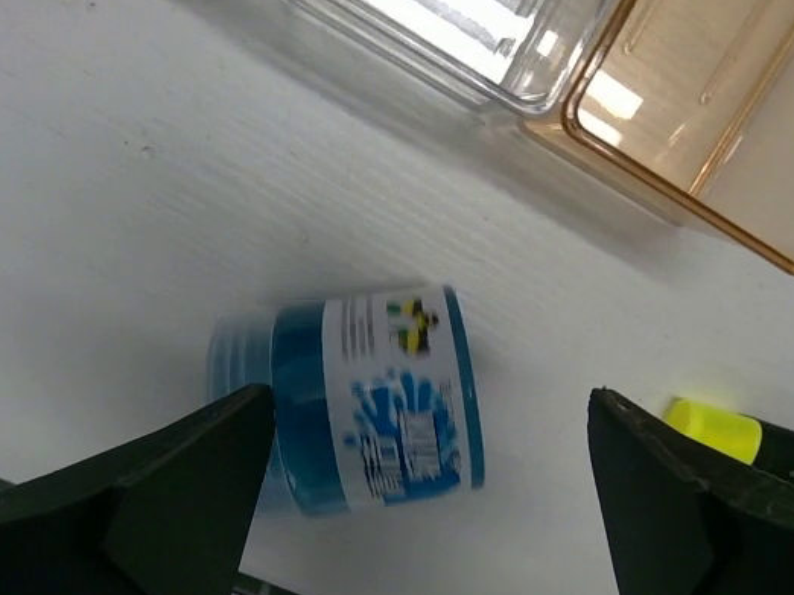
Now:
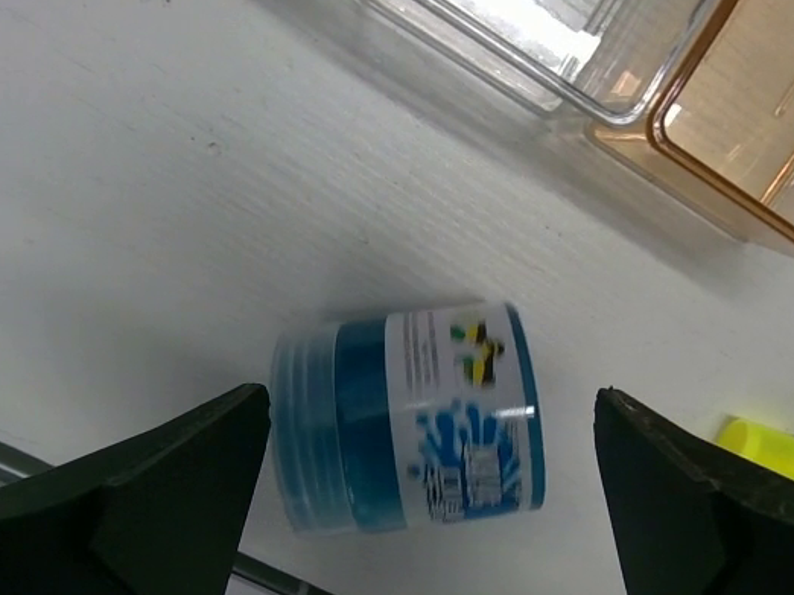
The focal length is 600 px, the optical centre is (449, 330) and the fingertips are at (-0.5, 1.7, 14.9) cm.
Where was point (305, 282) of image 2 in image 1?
[245, 279]
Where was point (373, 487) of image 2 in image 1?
[313, 469]
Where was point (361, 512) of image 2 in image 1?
[302, 496]
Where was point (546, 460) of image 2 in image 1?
[484, 436]
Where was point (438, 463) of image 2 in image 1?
[374, 431]
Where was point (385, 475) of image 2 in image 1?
[324, 456]
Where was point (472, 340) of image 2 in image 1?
[407, 313]
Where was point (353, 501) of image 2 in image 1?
[294, 485]
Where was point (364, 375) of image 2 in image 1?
[301, 356]
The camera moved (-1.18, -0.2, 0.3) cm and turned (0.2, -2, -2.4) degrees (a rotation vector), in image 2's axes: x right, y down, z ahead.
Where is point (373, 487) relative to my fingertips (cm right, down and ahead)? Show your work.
Same point in image 1: (313, 469)
Lens distortion: small
With the camera's turn undone = (313, 469) rotated by (-0.2, 2, 2.4) degrees = (329, 465)
Parallax in x = 329 - 373 = -44 px
Pixels from centre = 329 - 449 = -120 px
Depth = (focal length · move right - pixels from centre · move ahead) / parallax = (600 · (-1.18) - (-120) · 0.3) / (-44) = (-708 - (-36)) / (-44) = -672 / (-44) = 15.3 cm
Right of the camera = (x - centre x) · depth / focal length = (373 - 449) · 15.3 / 600 = -1.9 cm
Down from the camera = (y - centre y) · depth / focal length = (487 - 330) · 15.3 / 600 = 4.0 cm
Offset = (right, down, depth) - fingertips = (-1.9, 4.0, 15.3) - (-0.5, 1.7, 14.9) = (-1.4, 2.3, 0.4) cm
Would closing now pinch that exact spot? maybe
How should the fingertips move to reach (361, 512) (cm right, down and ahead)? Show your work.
Same point in image 1: (302, 496)
Lens distortion: small
With the camera's turn undone = (302, 496) rotated by (-0.2, 2, 2.4) degrees = (317, 491)
Parallax in x = 317 - 361 = -44 px
Pixels from centre = 317 - 449 = -132 px
Depth = (focal length · move right - pixels from centre · move ahead) / parallax = (600 · (-1.18) - (-132) · 0.3) / (-44) = (-708 - (-39.6)) / (-44) = -668.4 / (-44) = 15.2 cm
Right of the camera = (x - centre x) · depth / focal length = (361 - 449) · 15.2 / 600 = -2.2 cm
Down from the camera = (y - centre y) · depth / focal length = (512 - 330) · 15.2 / 600 = 4.6 cm
Offset = (right, down, depth) - fingertips = (-2.2, 4.6, 15.2) - (-0.5, 1.7, 14.9) = (-1.7, 2.9, 0.3) cm
Would closing now pinch that exact spot? no
